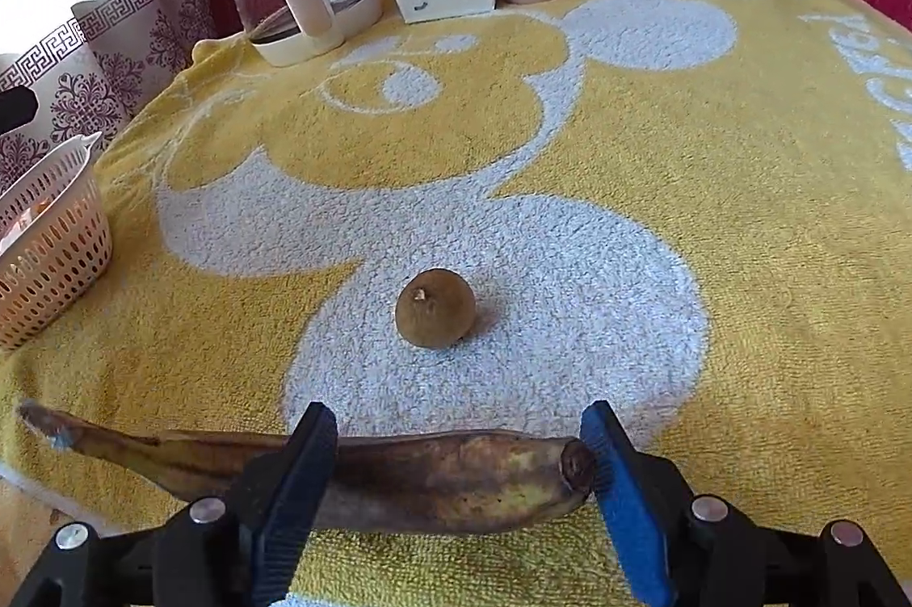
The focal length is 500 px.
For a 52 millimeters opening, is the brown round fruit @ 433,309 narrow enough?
yep

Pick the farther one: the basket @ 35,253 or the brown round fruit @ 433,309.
the basket

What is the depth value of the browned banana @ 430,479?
107 millimeters

